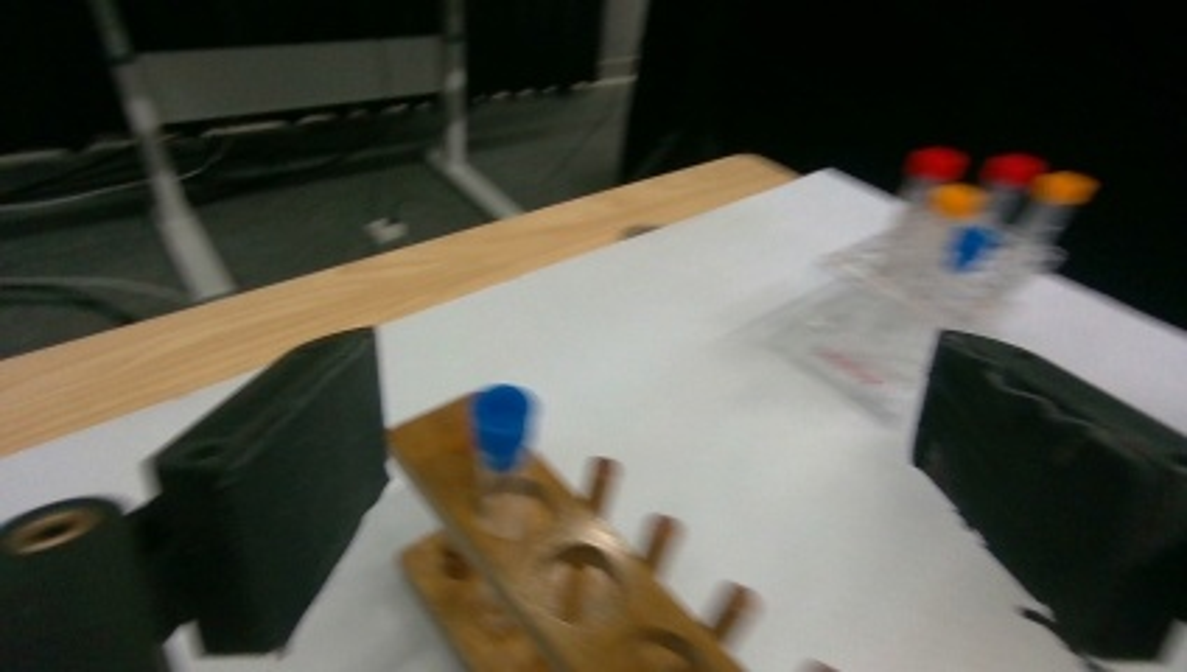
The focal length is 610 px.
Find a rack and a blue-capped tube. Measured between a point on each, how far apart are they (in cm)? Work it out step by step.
Rack: pixel (589, 575), depth ~ 17.4 cm
Blue-capped tube: pixel (502, 421), depth ~ 15.1 cm
Gap in the image plane ~ 5.2 cm
Depth gap = 17.4 - 15.1 = 2.3 cm
Distance = sqrt(gap in the image plane**2 + depth gap**2) = sqrt(5.2**2 + 2.3**2) = 5.7 cm
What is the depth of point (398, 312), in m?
0.398
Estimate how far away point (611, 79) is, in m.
2.764
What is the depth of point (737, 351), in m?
0.383
